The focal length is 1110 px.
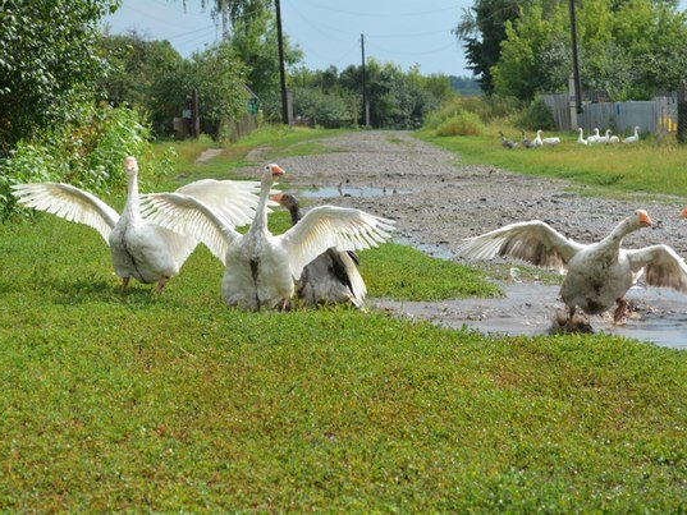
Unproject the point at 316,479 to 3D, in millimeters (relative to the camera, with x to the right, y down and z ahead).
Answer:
(-133, 1103, 5502)

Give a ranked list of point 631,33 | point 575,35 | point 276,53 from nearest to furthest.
point 575,35
point 631,33
point 276,53

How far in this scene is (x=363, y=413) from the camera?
6.44 meters

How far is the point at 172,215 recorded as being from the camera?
10059mm

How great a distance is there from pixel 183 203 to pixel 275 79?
71.2 m

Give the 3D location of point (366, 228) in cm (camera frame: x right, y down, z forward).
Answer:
(19, -25, 937)

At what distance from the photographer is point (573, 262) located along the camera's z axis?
9.73 metres

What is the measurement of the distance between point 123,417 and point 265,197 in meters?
3.70

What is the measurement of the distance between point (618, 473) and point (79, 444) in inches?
111

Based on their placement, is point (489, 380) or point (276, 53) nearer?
point (489, 380)

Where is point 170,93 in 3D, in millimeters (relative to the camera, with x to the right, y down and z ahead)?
(-7090, -6723, 45652)

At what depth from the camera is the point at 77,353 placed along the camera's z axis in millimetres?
7601

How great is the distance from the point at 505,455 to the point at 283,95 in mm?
55672

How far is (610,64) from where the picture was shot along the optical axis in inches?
1895

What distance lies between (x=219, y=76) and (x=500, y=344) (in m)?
39.1

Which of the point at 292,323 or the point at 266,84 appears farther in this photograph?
the point at 266,84

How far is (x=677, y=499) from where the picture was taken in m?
5.29

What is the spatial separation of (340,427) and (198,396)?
1000 mm

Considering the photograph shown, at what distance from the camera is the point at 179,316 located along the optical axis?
883cm

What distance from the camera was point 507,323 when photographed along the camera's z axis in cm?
1011

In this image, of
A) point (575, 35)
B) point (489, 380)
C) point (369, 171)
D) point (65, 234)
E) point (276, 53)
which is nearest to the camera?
point (489, 380)

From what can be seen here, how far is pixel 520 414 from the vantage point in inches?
253

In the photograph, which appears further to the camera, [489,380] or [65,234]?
[65,234]
